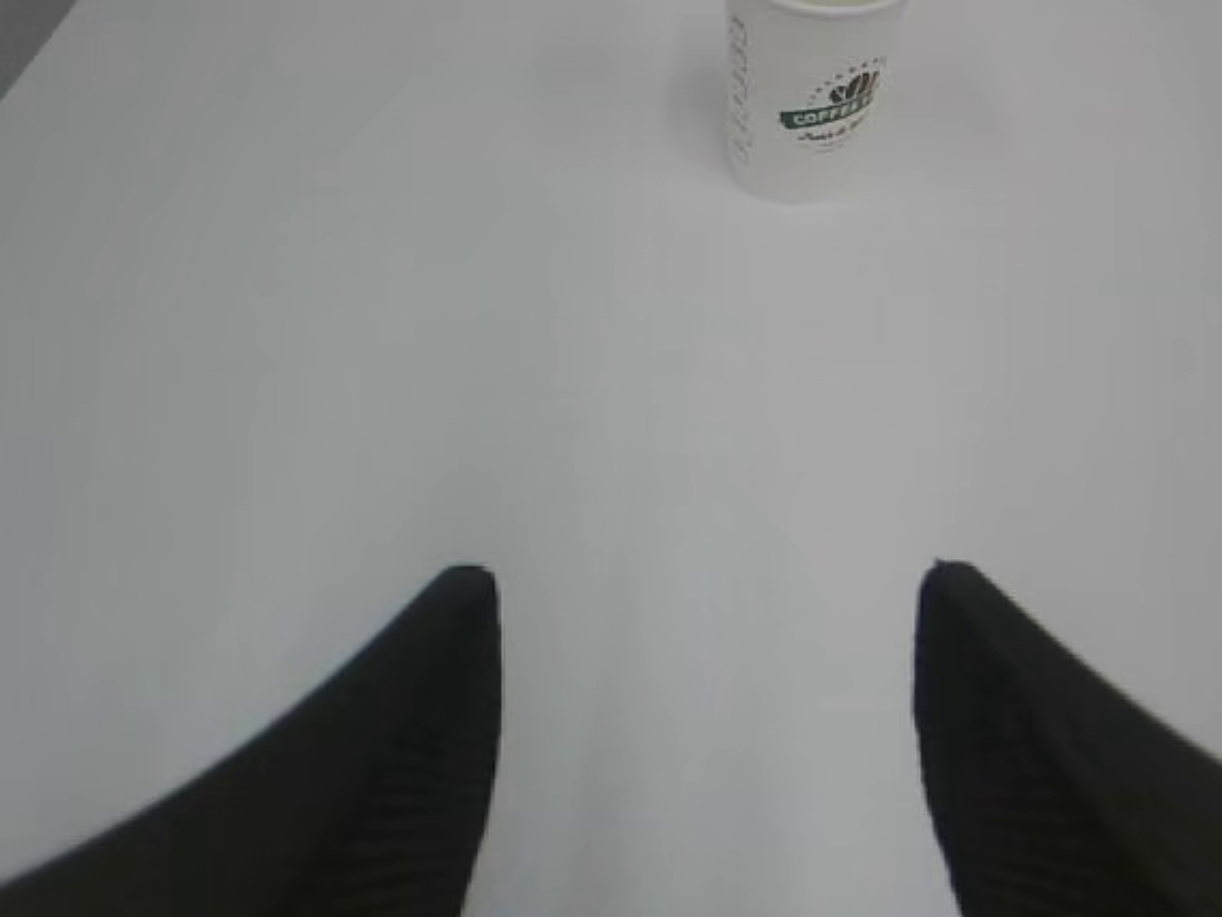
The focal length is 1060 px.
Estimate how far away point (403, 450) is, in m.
0.406
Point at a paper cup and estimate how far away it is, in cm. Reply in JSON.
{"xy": [818, 46], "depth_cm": 42.3}
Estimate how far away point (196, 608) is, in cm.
36.3
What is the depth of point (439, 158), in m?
0.511
